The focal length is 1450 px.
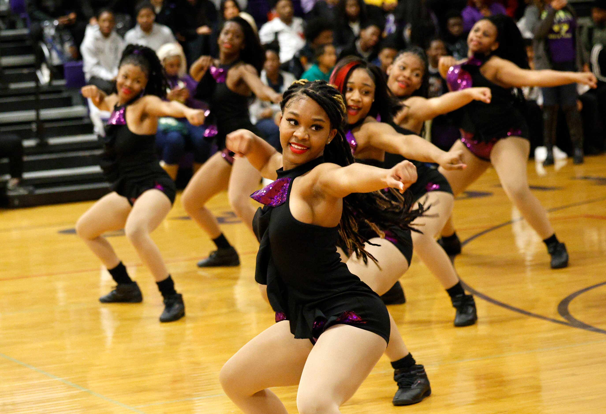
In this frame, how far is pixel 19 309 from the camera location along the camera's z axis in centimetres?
943

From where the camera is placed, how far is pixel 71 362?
7.43 meters

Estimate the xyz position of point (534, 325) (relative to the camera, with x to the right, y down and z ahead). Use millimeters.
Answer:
(1232, 634, 7742)

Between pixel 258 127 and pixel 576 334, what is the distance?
10.9 m

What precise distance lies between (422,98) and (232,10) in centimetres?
1084

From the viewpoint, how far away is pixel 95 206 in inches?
366

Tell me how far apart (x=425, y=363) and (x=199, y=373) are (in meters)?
1.08

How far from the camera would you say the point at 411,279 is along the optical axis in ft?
33.0

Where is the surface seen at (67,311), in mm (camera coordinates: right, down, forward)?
(-1501, 669, 9259)

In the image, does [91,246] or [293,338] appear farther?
[91,246]

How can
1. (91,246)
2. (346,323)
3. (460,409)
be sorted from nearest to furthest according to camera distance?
1. (346,323)
2. (460,409)
3. (91,246)

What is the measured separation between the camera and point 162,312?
8.98 m

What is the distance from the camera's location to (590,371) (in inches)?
251

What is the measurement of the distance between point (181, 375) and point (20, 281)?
4188mm

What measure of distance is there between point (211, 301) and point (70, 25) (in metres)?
11.9

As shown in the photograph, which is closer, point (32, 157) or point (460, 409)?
point (460, 409)

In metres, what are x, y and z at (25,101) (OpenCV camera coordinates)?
(-3.81, -1.45, 19.95)

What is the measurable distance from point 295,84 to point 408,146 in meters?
1.15

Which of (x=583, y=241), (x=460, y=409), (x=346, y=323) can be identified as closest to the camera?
(x=346, y=323)

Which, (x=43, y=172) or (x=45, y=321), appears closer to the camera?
(x=45, y=321)

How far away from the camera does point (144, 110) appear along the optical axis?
30.0ft

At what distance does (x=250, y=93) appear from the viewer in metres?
10.9

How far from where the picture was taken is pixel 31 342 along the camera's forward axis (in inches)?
319
